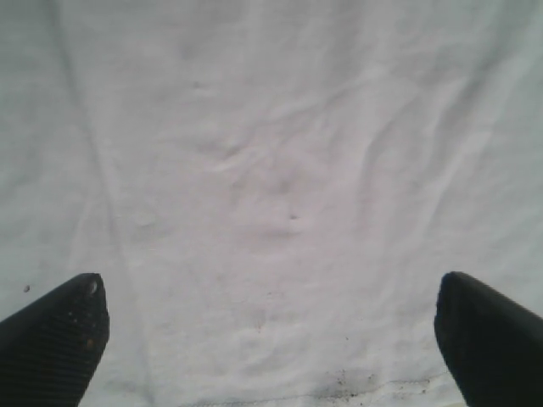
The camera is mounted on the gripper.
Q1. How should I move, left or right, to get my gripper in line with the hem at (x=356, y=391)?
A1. I'm going with right.

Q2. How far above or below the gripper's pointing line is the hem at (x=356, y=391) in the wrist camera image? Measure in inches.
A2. 4.5 inches down in the wrist view.

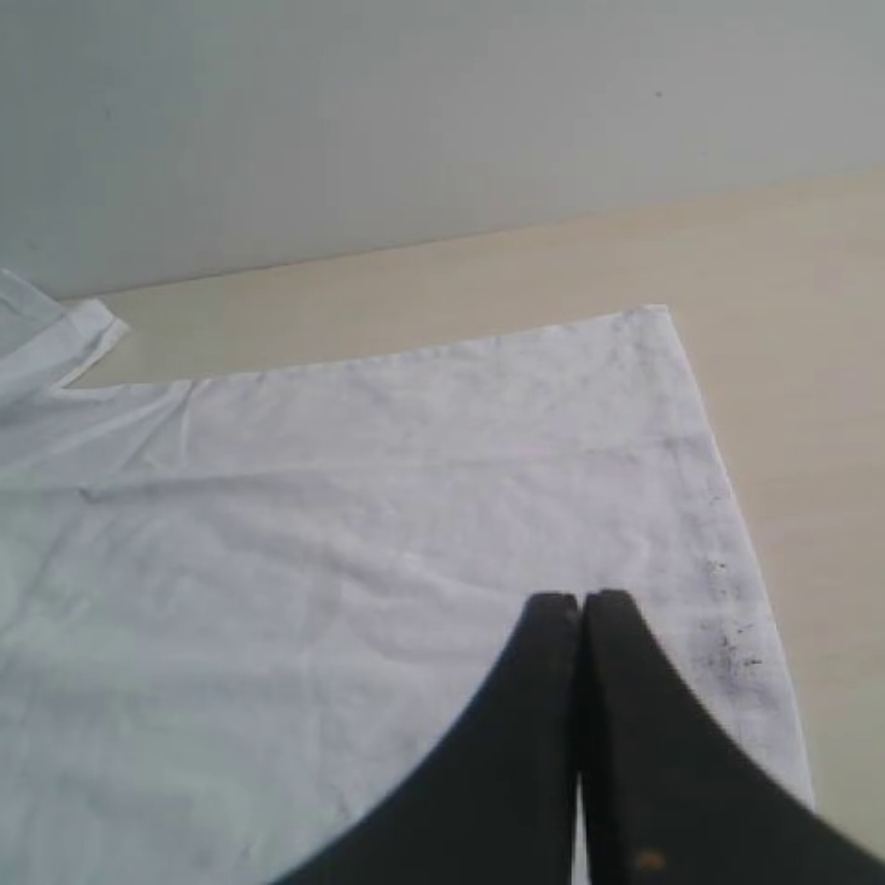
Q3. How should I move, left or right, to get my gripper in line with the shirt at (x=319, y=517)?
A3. I'm going with left.

